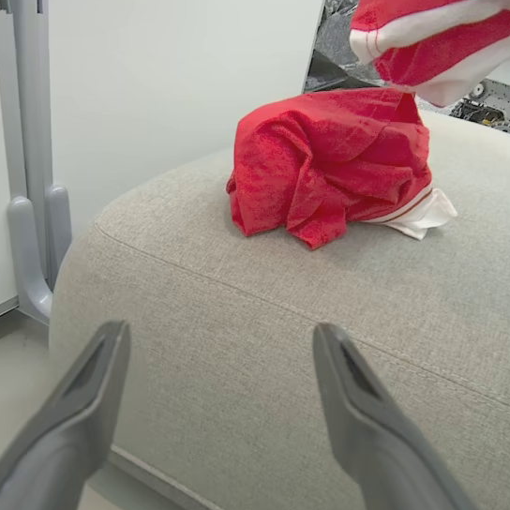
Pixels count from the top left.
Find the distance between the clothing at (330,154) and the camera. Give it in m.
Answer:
0.356 meters
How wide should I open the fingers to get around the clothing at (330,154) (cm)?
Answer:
15.8 centimeters
